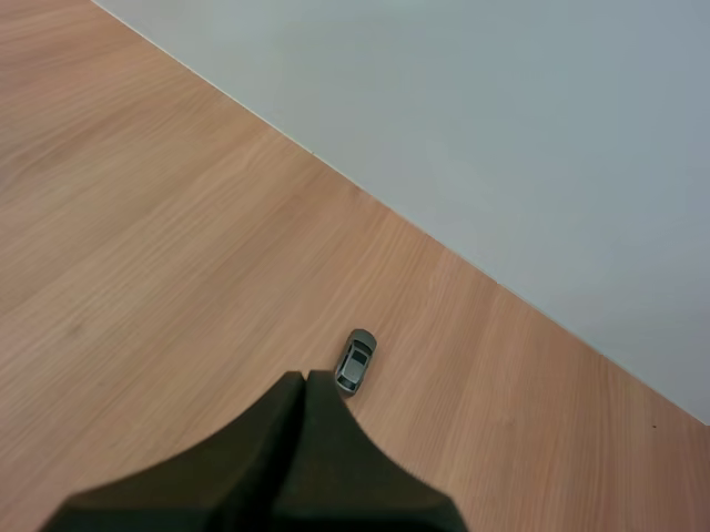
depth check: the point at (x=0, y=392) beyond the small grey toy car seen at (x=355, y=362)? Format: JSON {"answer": false}
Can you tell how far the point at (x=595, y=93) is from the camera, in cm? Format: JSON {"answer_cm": 36.0}
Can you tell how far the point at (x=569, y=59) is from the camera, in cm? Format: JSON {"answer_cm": 35.2}
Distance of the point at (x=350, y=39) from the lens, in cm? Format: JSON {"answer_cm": 42.2}
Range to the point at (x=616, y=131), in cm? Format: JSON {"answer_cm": 37.2}
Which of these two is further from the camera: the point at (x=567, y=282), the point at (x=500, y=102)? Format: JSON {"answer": "point at (x=567, y=282)"}
